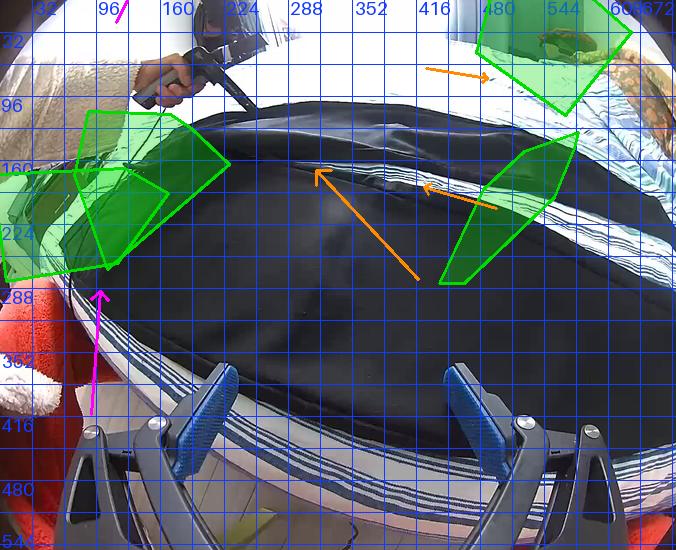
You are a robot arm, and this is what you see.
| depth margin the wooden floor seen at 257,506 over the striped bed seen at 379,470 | 33.1 centimeters |
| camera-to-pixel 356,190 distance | 20.9 centimeters |
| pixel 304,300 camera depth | 15.3 centimeters |
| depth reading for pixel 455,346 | 12.4 centimeters |
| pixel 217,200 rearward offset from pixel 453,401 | 13.1 centimeters |
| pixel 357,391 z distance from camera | 11.6 centimeters |
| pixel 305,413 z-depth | 11.5 centimeters |
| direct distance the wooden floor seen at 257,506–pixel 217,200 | 64.5 centimeters |
